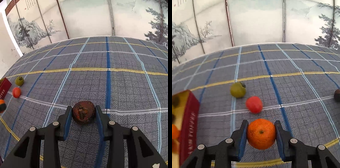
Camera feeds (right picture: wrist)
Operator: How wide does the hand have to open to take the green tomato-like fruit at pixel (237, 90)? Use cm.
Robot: Around 3.7cm.
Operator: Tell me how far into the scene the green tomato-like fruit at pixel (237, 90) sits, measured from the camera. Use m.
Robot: Around 0.205m.
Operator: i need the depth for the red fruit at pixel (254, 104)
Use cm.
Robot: Around 17.8cm.
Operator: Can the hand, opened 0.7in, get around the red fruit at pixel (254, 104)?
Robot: No.
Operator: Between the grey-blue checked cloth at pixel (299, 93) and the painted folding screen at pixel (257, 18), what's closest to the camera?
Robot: The grey-blue checked cloth.
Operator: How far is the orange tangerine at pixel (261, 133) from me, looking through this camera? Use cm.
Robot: Around 9.7cm.
